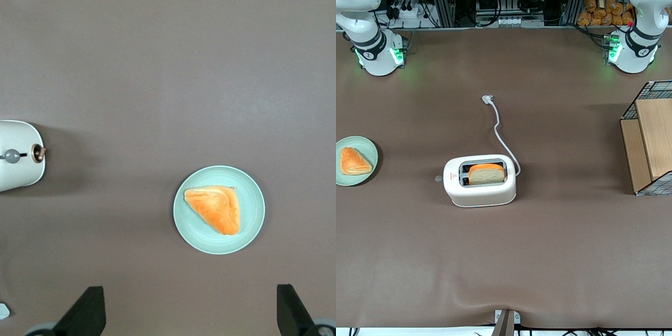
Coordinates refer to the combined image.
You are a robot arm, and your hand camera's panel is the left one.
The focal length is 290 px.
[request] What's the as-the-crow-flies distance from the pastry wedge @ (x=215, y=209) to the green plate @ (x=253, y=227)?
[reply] 0.103m
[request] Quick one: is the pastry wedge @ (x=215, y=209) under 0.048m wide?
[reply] nope
